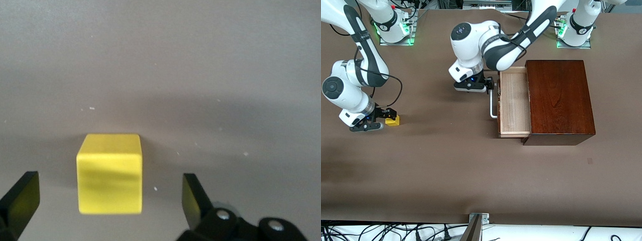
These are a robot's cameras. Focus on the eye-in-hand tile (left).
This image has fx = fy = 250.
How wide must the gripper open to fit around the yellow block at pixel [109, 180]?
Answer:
About 5.0 cm
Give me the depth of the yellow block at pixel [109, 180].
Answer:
About 18.7 cm
